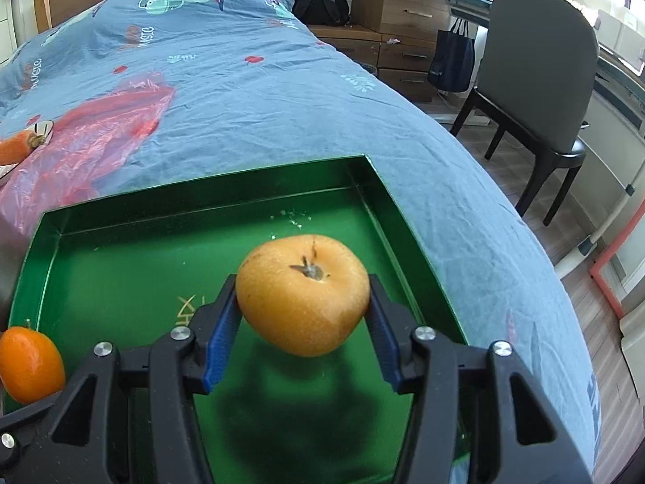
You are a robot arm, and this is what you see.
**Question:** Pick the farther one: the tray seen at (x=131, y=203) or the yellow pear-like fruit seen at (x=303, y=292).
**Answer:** The tray.

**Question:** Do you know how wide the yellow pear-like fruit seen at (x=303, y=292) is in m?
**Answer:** 0.050 m.

